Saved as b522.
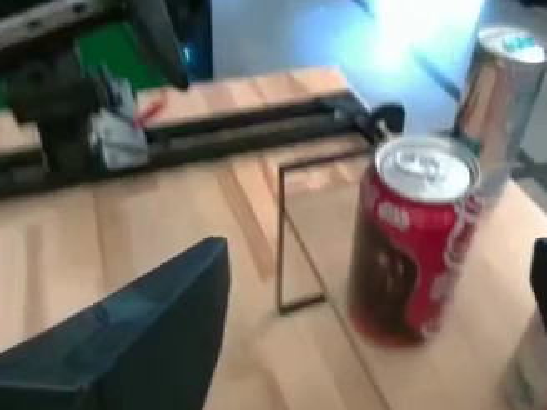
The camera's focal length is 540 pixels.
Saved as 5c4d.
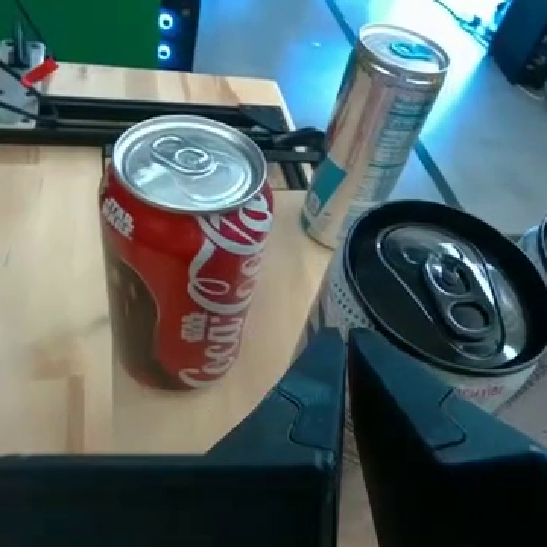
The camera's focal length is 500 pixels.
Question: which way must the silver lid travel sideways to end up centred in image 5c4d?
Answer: Right.

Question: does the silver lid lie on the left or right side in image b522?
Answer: Right.

